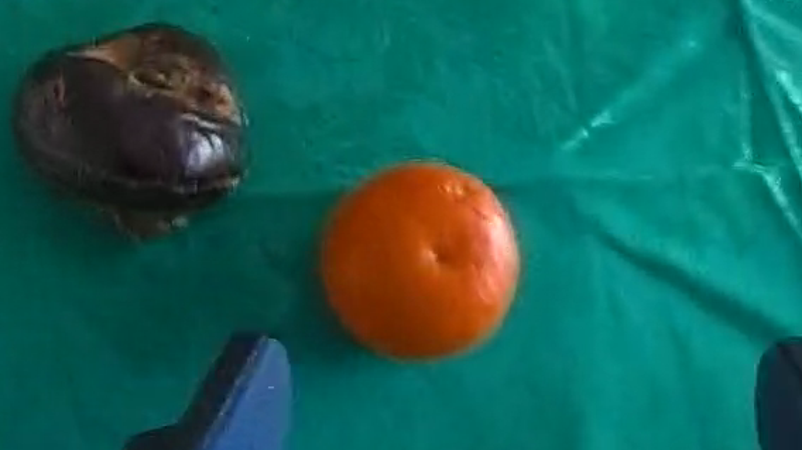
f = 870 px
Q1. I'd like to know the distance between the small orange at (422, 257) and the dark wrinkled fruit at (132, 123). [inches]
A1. Estimated: 1.9 inches.

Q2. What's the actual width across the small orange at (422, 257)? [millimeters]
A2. Just about 31 millimeters.

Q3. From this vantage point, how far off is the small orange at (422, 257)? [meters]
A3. I'd say 0.132 meters.

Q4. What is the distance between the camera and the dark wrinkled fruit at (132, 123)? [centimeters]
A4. The dark wrinkled fruit at (132, 123) sits about 12.4 centimeters away.

